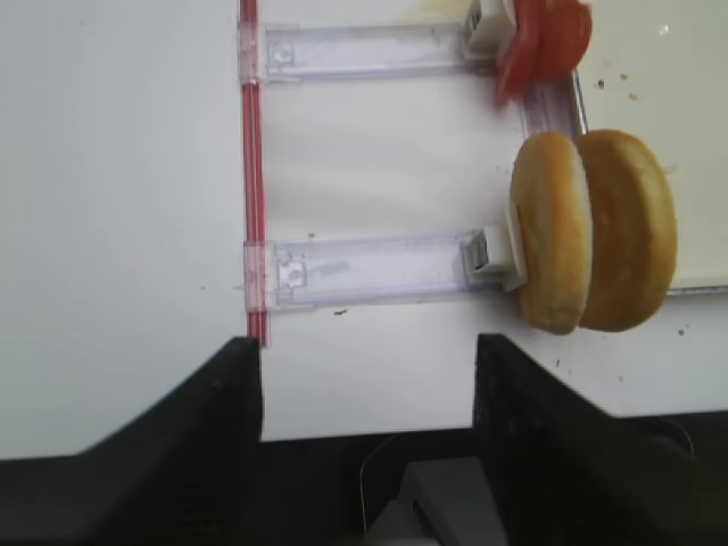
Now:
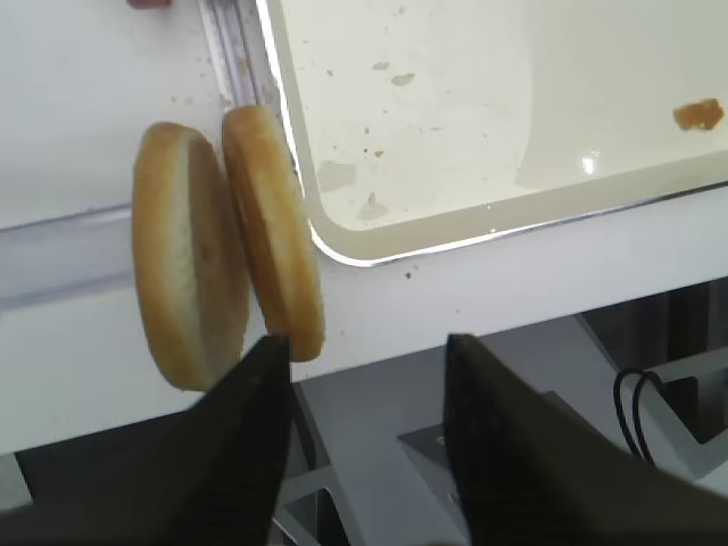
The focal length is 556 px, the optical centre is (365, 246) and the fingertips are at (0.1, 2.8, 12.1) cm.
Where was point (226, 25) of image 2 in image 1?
[535, 112]
